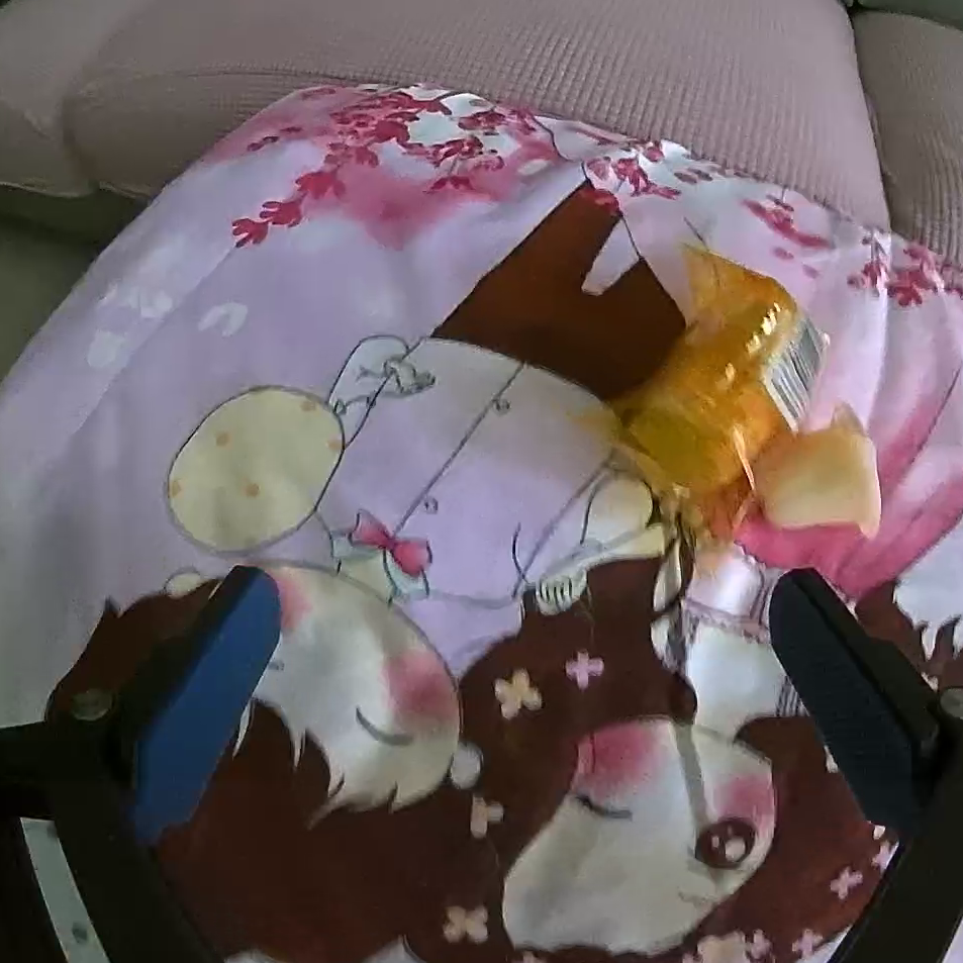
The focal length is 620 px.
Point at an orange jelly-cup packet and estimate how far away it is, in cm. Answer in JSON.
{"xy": [739, 378], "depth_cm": 17.5}
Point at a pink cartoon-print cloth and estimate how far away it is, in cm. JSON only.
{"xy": [268, 383], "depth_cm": 21.6}
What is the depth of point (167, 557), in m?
0.180
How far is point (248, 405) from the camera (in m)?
0.210
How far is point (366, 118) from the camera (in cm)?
31.3
